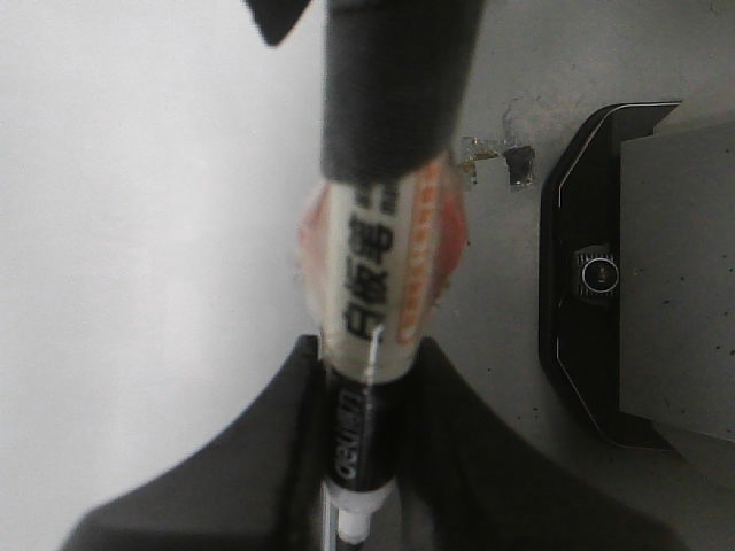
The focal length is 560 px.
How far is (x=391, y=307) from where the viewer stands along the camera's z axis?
0.093 meters

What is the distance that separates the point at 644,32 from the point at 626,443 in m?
0.622

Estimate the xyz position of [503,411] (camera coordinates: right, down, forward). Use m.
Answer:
(0.211, 0.249, 0.888)

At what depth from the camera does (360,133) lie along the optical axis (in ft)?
0.255

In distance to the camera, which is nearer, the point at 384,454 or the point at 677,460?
the point at 384,454

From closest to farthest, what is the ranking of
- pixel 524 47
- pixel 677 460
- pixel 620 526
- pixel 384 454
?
1. pixel 620 526
2. pixel 384 454
3. pixel 677 460
4. pixel 524 47

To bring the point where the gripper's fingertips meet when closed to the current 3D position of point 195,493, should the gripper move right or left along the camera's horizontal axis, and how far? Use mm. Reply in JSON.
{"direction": "left", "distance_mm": 18}

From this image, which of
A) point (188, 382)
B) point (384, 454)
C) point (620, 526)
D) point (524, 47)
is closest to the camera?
point (620, 526)

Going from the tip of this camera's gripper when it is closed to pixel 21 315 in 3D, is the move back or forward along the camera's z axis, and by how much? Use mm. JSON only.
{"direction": "forward", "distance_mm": 147}

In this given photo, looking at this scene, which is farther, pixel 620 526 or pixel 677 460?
pixel 677 460

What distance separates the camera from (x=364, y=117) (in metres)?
0.076

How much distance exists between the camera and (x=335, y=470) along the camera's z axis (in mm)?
112

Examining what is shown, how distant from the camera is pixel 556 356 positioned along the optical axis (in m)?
0.815

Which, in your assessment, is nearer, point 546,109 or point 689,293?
point 689,293

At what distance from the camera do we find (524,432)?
34.61 inches

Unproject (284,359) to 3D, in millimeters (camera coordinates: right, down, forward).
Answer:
(-43, 55, 291)

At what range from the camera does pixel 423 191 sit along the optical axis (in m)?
0.082

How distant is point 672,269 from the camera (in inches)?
24.67

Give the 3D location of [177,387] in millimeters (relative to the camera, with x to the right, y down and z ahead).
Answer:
(-92, 66, 276)

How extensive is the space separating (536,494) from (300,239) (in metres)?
0.057

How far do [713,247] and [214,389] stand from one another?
505 mm

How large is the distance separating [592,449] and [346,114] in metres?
0.908

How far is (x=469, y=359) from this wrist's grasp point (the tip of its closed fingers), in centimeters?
81.4

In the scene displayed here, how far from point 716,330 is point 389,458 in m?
0.550

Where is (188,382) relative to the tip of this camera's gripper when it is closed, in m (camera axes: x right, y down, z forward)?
(-0.087, 0.031, 0.162)

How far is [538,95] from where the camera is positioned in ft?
3.023

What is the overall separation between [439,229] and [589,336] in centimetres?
76.0
